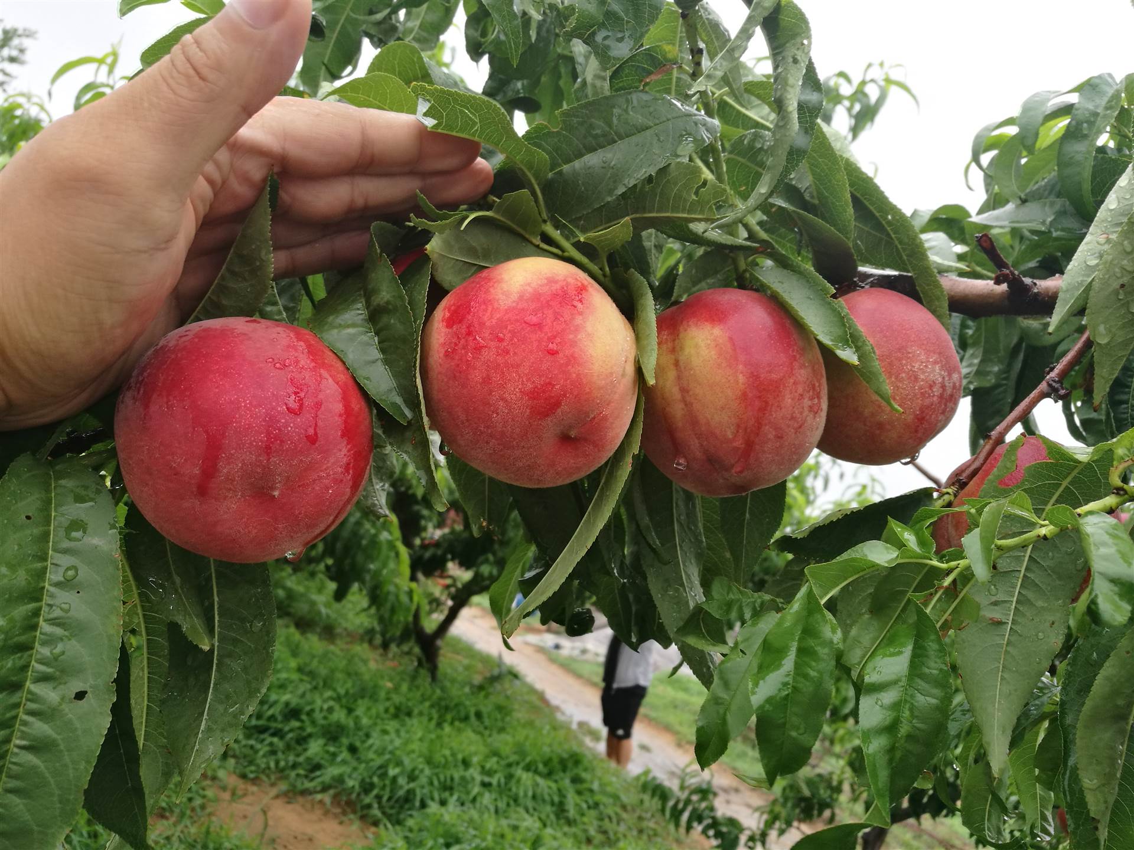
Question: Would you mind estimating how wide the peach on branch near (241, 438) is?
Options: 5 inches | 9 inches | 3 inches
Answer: 3 inches

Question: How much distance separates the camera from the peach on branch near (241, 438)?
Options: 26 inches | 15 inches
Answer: 15 inches

